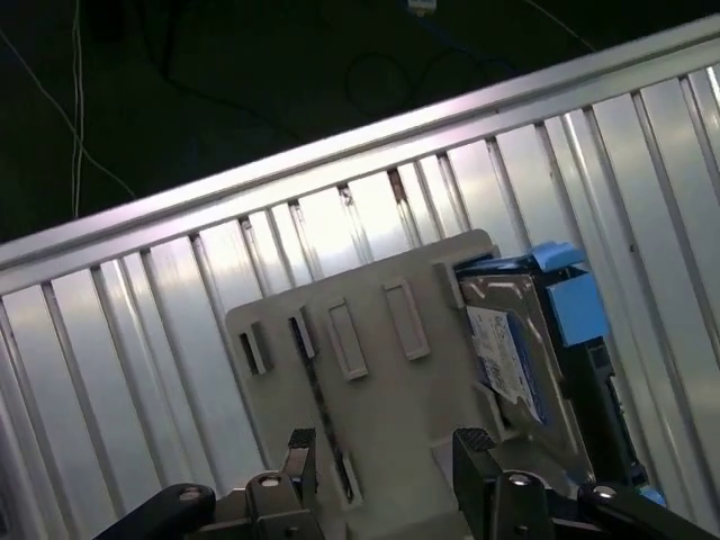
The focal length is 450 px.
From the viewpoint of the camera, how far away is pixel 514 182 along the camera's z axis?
1.122ft

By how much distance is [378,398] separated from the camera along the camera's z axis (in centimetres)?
33.1

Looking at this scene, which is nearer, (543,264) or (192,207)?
(543,264)

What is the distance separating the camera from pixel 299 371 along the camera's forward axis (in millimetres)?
330

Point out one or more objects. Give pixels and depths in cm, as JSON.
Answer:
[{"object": "fixture", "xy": [371, 372], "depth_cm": 33.0}, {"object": "disk", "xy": [506, 350], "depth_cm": 24.4}]

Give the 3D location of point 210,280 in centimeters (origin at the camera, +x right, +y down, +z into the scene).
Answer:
(-11.2, 0.4, 34.1)

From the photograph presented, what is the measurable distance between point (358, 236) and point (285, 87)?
97.0 cm

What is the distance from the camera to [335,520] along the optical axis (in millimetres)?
330

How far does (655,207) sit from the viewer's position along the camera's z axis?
342 mm

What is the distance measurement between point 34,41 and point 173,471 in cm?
133.7

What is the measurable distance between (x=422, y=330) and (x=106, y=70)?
125.2 centimetres

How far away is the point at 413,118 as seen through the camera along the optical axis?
1.115ft

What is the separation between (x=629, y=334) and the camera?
1.118ft

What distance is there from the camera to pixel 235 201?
340 mm

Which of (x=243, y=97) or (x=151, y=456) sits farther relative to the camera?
(x=243, y=97)

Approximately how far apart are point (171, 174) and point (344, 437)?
1.045 m

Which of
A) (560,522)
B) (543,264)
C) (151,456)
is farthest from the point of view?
(151,456)

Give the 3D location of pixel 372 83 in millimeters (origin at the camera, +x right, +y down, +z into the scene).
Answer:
(41, -503, 1171)
